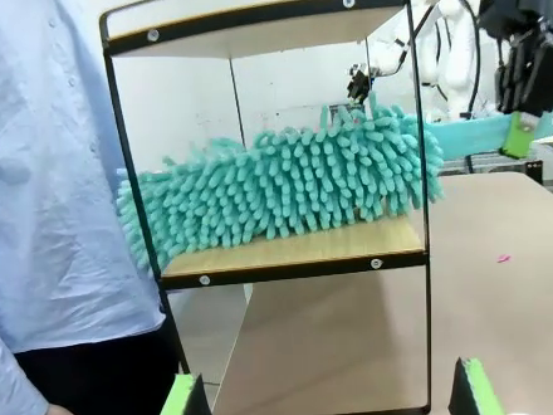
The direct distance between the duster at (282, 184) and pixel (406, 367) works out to 9 inches.
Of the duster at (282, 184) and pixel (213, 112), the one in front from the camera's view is the duster at (282, 184).
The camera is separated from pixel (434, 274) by 24 inches.
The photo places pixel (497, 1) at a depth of 13 inches.
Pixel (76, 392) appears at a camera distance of 19 inches.
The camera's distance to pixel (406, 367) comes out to 17 inches.
